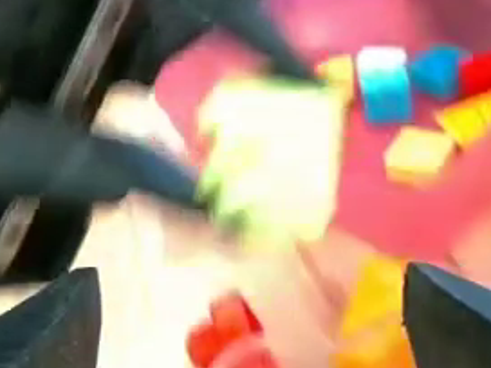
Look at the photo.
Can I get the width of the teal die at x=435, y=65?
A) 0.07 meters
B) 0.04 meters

B

